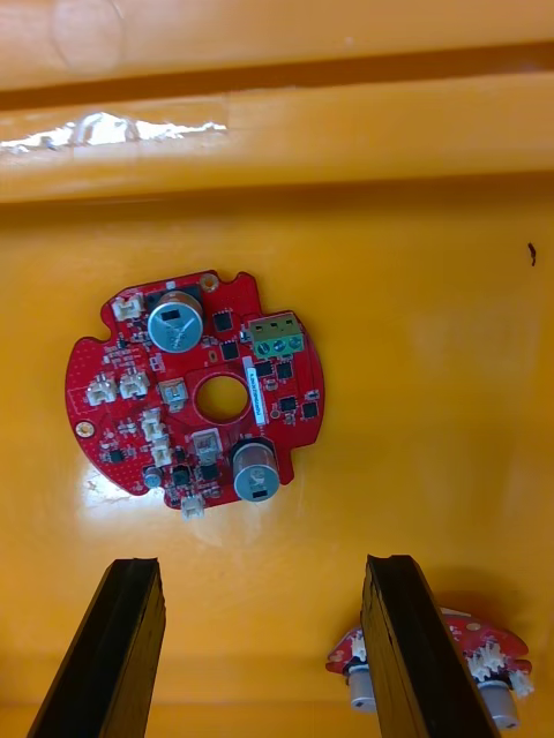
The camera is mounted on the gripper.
**Question:** Suppose a drawer is sized exactly for the silver cylinder at (254, 473). Could the circuit board at (135, 406) go in it?
**Answer:** no

**Question:** To photograph it on a seamless paper sweep, which of the silver cylinder at (254, 473) or the circuit board at (135, 406) would need the longer sheet?
**Answer:** the circuit board

